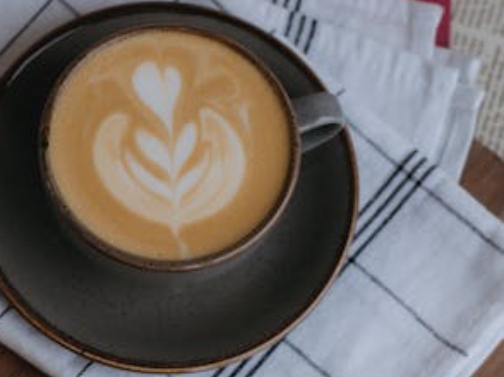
Q: Is the breadth of the cappuccino cup near column 174, row 146 smaller than 200 mm?
A: yep
Q: Set the gripper width for the dark ceramic cup near column 300, row 132: how wide is it? Answer in a sentence.
A: Side to side, the width of the dark ceramic cup near column 300, row 132 is about 95 mm.
Q: From the saucer near column 119, row 288, how far is the dark ceramic cup near column 300, row 132? Answer in a sentence.
A: The saucer near column 119, row 288 and the dark ceramic cup near column 300, row 132 are 96 mm apart.
